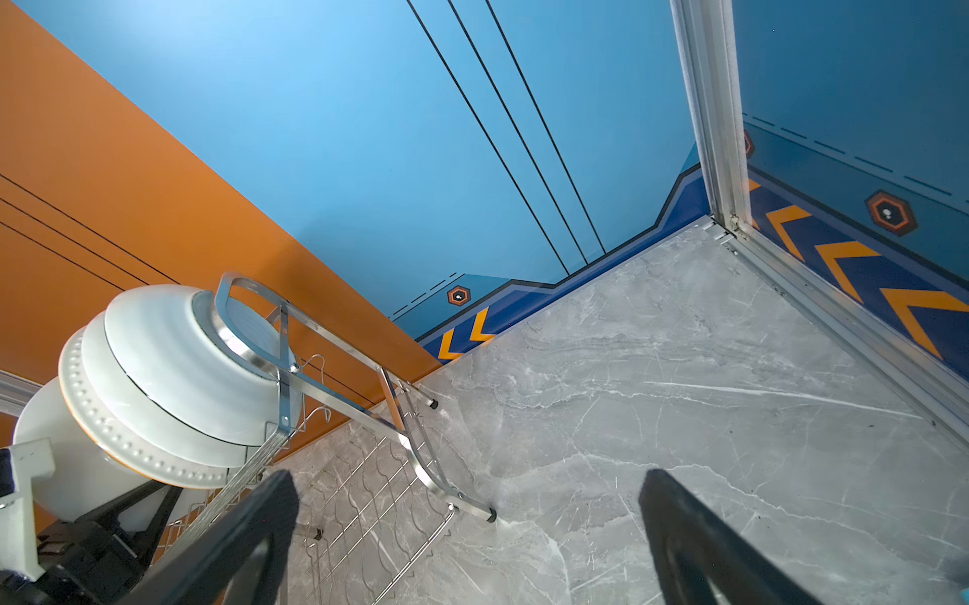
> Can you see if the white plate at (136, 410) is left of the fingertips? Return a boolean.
true
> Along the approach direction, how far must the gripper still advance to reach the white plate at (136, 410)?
137 millimeters
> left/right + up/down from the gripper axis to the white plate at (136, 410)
left: 256 millimeters and down: 106 millimeters
